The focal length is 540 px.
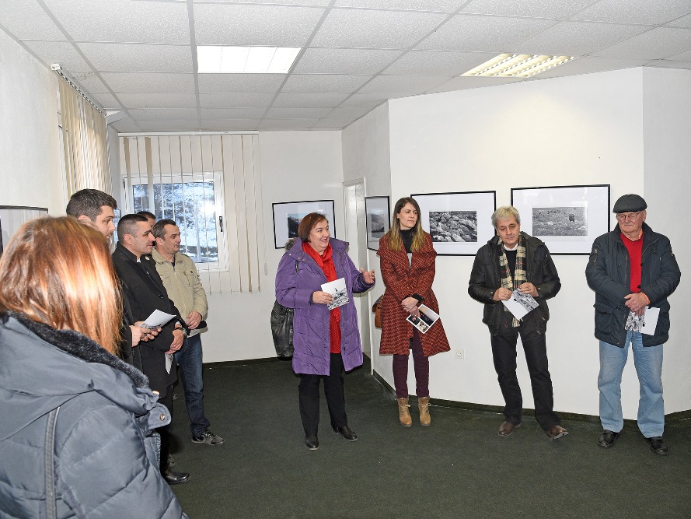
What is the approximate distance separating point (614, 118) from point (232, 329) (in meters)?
4.95

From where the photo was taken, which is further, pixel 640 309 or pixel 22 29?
pixel 640 309

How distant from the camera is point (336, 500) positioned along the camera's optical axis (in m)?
3.42

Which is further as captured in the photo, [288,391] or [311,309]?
[288,391]

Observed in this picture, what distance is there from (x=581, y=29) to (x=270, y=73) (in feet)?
7.17

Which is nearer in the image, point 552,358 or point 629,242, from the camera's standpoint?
point 629,242

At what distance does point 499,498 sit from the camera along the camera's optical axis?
11.0ft

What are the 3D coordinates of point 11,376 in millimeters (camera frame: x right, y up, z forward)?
(-687, -240, 1110)

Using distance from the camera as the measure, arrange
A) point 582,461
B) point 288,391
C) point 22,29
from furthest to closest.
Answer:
point 288,391, point 582,461, point 22,29

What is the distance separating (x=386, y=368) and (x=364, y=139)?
8.32 ft

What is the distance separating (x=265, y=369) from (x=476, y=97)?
4.04 metres

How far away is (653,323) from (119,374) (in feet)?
12.2

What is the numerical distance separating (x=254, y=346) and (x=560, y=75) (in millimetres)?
4764

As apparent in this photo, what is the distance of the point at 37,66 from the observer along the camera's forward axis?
3.40 m

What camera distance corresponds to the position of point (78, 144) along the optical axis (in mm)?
4128

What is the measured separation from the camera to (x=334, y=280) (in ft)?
13.4

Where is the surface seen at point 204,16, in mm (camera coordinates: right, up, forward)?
(-743, 1280, 2854)

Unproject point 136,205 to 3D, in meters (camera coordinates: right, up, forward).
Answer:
(-2.57, 0.66, 6.65)

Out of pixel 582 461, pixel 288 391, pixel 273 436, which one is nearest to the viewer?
pixel 582 461

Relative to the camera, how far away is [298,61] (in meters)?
3.84

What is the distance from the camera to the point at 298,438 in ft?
14.6

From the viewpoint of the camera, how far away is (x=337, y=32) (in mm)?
3205

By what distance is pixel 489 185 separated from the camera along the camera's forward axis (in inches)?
193
